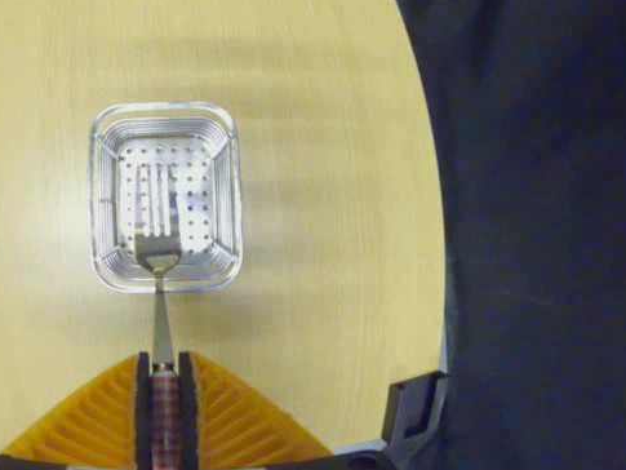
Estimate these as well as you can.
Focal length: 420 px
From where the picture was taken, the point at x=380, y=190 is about 34.2 cm away.
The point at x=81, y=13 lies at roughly 24.8 cm from the camera.
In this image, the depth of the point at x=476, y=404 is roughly 68.6 cm.
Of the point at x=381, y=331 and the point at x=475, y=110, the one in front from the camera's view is the point at x=381, y=331.
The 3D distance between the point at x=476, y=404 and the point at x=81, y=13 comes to 88.9 cm.
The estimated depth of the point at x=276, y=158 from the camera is 31.0 cm.
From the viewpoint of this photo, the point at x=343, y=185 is 33.0 cm away.
